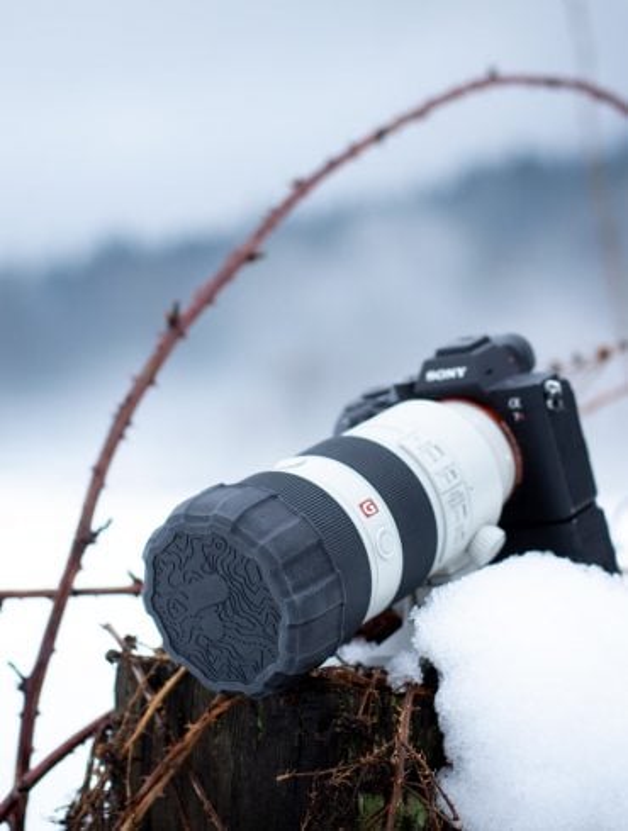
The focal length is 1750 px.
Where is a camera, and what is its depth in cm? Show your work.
Location: (375, 518)
Endpoints: (162, 630), (576, 412)
Size in the image = √((576 − 162)² + (630 − 412)²) = 468 px
Physical size ≈ 22.7 cm
Distance from the camera = focal length × physical size ÷ size in the image = 1750 × 22.7 ÷ 468 = 84.9 cm
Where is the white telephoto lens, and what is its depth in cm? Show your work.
Location: (452, 474)
Endpoints: (420, 401), (489, 558)
Size in the image = √((489 − 420)² + (558 − 401)²) = 171 px
Physical size ≈ 9.2 cm
Distance from the camera = focal length × physical size ÷ size in the image = 1750 × 9.2 ÷ 171 = 94.2 cm
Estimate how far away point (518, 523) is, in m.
1.009
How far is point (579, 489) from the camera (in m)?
1.024
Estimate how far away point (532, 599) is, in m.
0.864
